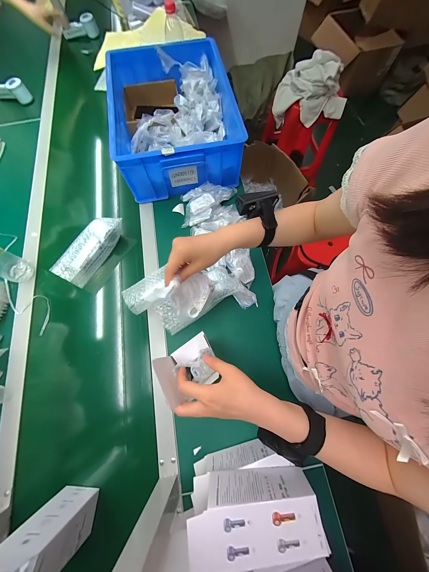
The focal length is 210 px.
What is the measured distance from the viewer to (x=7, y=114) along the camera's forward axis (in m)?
0.823

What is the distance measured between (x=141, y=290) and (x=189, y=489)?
0.425 m

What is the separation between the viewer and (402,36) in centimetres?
153.5

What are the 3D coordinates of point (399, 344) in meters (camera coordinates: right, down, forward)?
(0.159, 0.050, 0.181)

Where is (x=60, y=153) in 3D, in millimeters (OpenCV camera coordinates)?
(-861, -740, 1176)

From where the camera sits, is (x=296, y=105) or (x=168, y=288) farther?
(x=296, y=105)

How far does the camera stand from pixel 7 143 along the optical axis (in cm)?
80.3

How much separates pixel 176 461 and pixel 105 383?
61.1 centimetres

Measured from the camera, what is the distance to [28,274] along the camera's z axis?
0.586 m

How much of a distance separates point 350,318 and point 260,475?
1.078ft

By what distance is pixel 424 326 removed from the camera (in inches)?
6.32

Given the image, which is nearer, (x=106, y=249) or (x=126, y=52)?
(x=106, y=249)

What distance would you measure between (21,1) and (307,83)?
3.792ft

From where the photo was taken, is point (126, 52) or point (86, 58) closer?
point (126, 52)

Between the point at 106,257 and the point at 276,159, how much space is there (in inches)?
48.05

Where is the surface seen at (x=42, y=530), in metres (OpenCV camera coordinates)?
(-0.267, 0.379, 0.326)

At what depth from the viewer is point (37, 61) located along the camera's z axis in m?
1.002

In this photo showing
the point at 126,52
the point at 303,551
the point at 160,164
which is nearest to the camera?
the point at 303,551

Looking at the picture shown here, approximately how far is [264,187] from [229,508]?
4.994 ft

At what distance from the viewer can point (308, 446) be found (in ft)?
0.899

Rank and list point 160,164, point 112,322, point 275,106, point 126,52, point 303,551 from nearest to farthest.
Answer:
point 303,551
point 160,164
point 126,52
point 112,322
point 275,106

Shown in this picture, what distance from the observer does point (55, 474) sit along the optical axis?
60.9 centimetres

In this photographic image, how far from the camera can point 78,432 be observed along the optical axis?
0.727m
